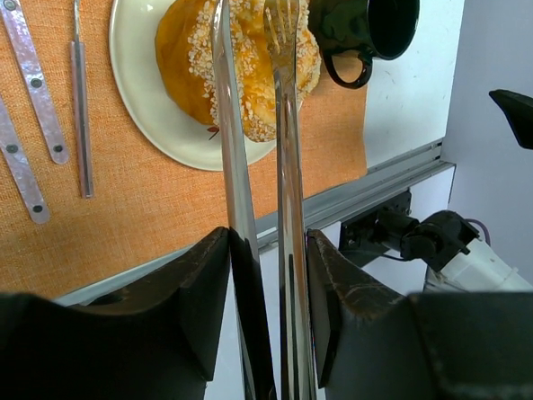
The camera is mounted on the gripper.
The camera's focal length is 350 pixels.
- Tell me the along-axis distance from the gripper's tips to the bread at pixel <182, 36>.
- 0.155 m
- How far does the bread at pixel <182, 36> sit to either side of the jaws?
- left by 0.063 m
